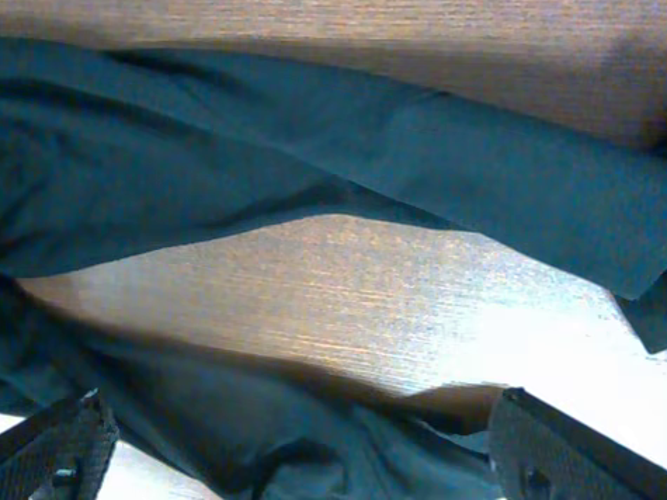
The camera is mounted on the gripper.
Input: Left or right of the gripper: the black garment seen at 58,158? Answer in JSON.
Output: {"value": "left"}
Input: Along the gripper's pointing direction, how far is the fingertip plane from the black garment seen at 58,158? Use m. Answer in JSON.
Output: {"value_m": 0.221}
